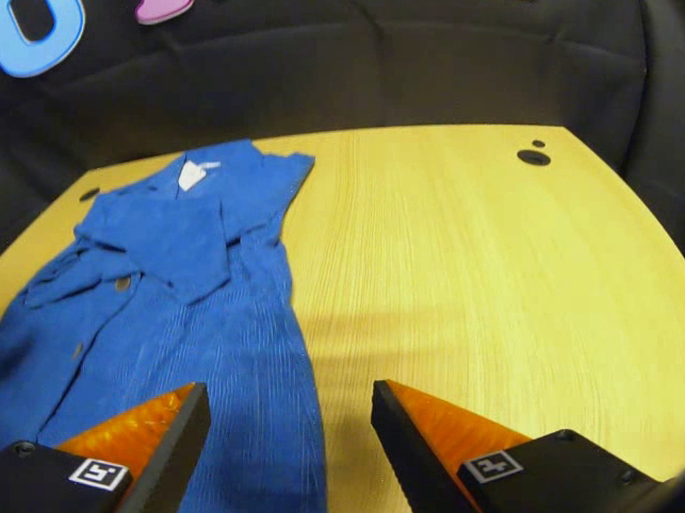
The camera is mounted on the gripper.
(1) distance point (7, 360) and the yellow wooden table at (501, 279)
Options: 82.6cm | 58.6cm | 116.6cm | 41.5cm
Solution: 58.6cm
(2) Can you tell me which is farther away, point (441, 212) or the yellow wooden table at (501, 279)?
Options: the yellow wooden table at (501, 279) | point (441, 212)
Solution: point (441, 212)
(3) Pick the nearer of point (452, 418) and point (180, 366).
Options: point (452, 418) | point (180, 366)
Solution: point (452, 418)
(4) what is distance of point (148, 394) to the camera
Options: 38.5cm | 23.7cm
Solution: 23.7cm
(5) Could you estimate how far point (209, 44) is from the camera?
Options: 140.7cm | 254.6cm | 77.7cm | 42.9cm
Solution: 42.9cm
(6) I'd like the distance from the camera to point (7, 360).
Options: 24.8cm | 51.6cm
Solution: 24.8cm
